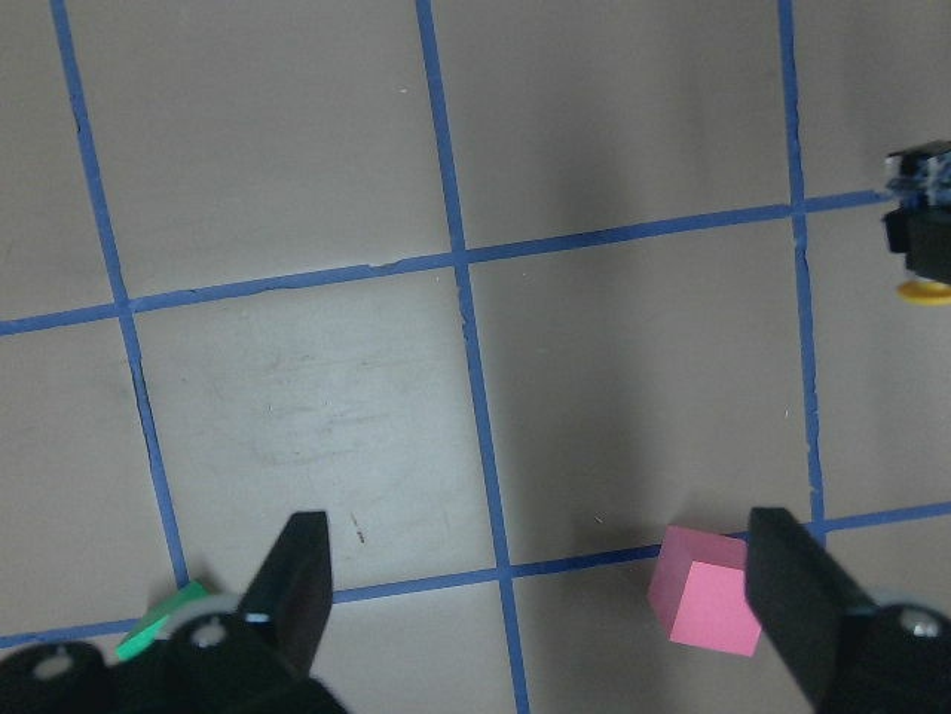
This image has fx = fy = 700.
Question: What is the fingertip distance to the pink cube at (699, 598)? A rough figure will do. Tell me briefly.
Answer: From the end effector fingertips to the pink cube at (699, 598) it is 14 inches.

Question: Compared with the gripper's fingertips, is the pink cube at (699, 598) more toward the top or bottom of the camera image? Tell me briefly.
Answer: The pink cube at (699, 598) is nearer the bottom of the camera image than the gripper's fingertips.

